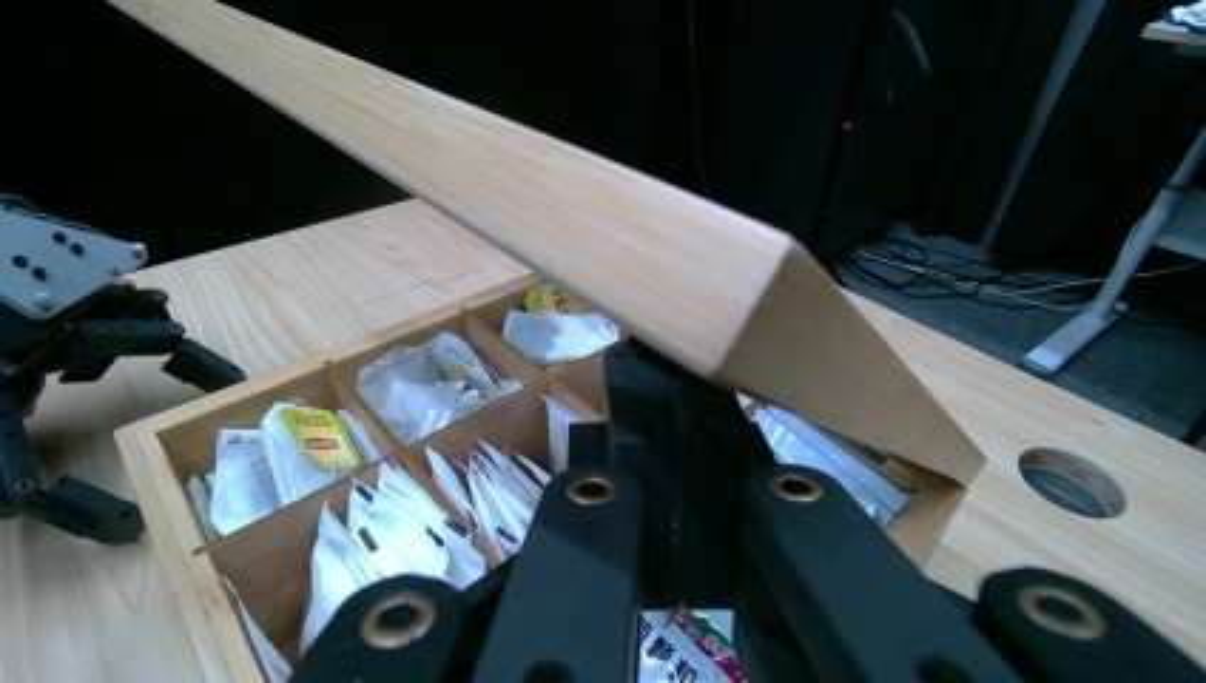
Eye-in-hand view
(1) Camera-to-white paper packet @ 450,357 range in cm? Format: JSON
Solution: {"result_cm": 29.1}
